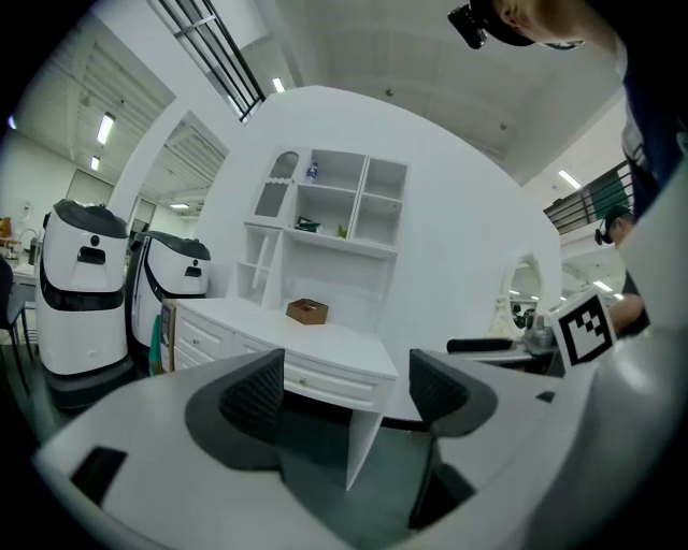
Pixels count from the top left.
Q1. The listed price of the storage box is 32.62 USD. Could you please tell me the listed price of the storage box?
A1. The listed price of the storage box is 32.62 USD.

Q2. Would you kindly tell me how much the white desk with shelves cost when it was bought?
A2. I'm sorry, but the photo can't show what the desk cost.

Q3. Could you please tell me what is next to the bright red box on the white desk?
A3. The box is brown, not red.

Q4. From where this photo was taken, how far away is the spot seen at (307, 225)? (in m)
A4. 0.952 meters

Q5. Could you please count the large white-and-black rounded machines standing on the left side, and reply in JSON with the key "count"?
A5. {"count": 2}

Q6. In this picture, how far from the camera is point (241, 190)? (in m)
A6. 1.379 meters

